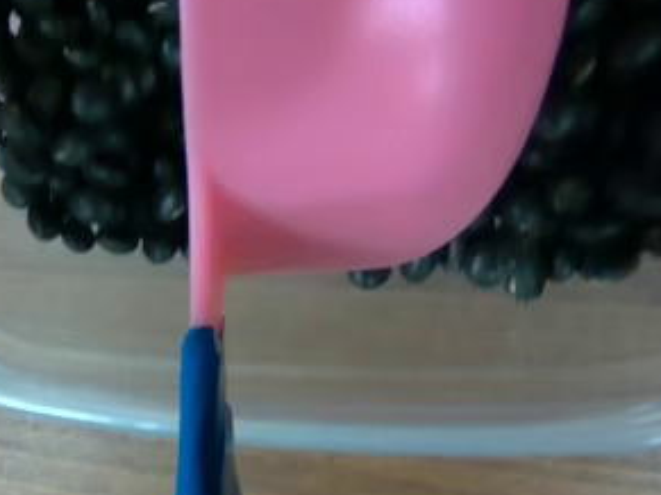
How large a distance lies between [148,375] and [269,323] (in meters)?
0.041

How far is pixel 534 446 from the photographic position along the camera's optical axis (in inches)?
7.61

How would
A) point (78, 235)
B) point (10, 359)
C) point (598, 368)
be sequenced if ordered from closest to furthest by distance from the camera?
1. point (78, 235)
2. point (598, 368)
3. point (10, 359)

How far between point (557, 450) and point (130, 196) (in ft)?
0.411

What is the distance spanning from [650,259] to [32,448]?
7.16 inches

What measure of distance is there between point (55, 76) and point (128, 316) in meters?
0.083

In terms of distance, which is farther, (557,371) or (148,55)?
(557,371)

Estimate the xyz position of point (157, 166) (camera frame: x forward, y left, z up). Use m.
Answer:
(0.137, 0.033, 0.015)

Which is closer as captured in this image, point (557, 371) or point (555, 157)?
point (555, 157)

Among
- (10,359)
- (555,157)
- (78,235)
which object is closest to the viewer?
(555,157)

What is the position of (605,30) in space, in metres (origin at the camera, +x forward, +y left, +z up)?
(0.118, -0.040, 0.032)

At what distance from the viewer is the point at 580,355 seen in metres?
0.182

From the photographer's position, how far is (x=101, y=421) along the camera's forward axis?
21.2 centimetres

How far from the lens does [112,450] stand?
8.53 inches

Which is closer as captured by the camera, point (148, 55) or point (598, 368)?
point (148, 55)

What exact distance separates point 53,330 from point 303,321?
7.4 cm

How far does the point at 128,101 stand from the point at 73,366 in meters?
0.106

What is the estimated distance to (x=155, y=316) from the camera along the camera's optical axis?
19.6 cm

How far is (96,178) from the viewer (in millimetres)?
137

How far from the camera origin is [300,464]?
0.207 metres

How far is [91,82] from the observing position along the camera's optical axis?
13.0 centimetres

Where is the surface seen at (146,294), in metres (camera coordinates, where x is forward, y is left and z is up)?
(0.194, 0.050, -0.013)

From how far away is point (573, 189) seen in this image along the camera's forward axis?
0.405ft
